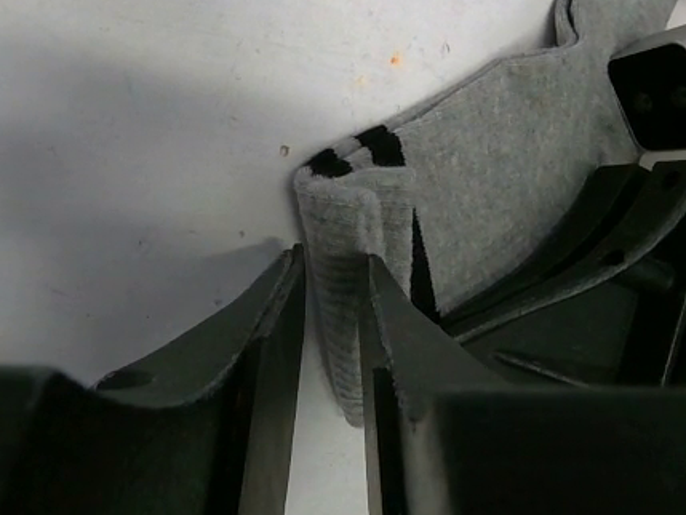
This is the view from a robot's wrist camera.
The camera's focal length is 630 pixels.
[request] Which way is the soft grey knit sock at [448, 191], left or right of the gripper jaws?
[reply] Right
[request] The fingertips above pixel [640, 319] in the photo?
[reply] Yes
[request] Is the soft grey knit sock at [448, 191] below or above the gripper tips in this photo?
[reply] Above
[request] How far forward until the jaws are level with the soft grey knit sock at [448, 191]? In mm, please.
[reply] Roughly 41 mm
